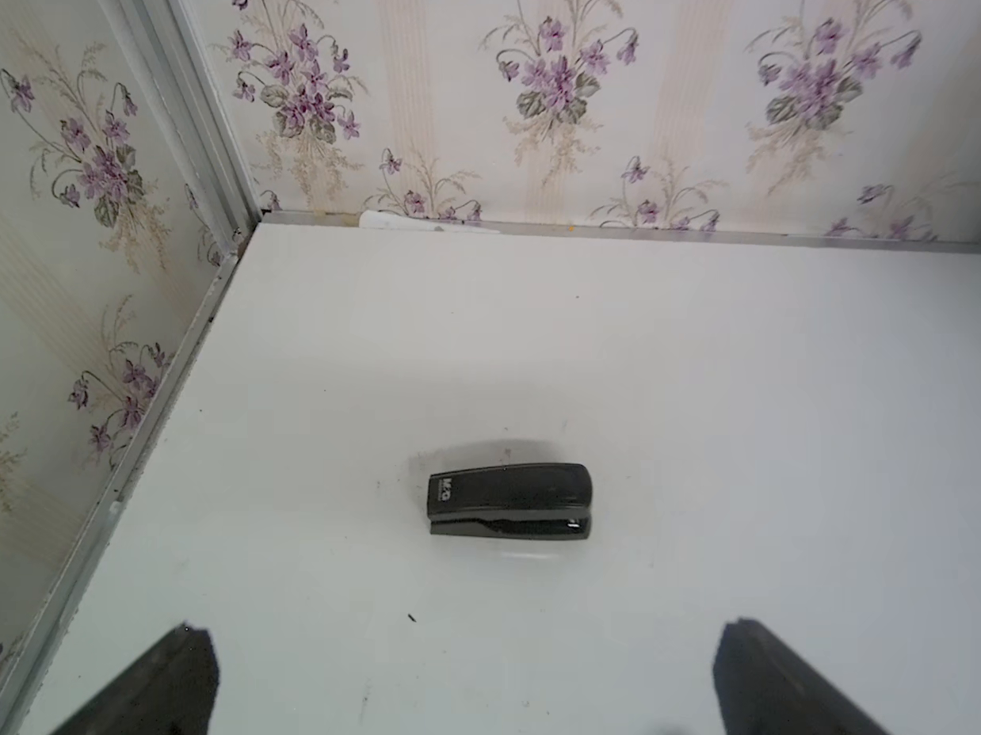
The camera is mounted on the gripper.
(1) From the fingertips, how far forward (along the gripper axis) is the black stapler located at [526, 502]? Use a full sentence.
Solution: In the gripper's forward direction, the gap from the tips to the black stapler located at [526, 502] measures 0.179 meters.
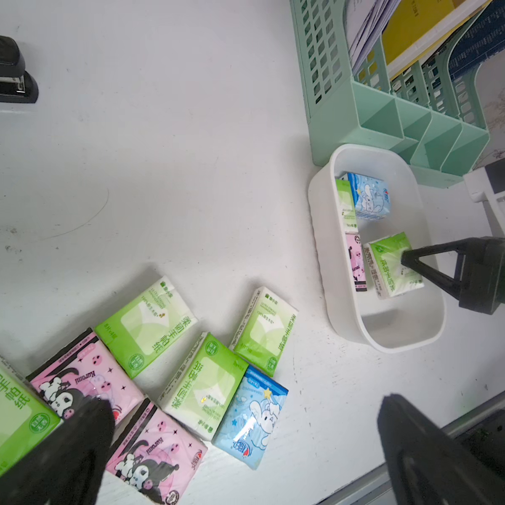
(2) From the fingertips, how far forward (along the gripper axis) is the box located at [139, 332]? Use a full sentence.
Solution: In the gripper's forward direction, the gap from the tips to the box located at [139, 332] measures 0.130 meters.
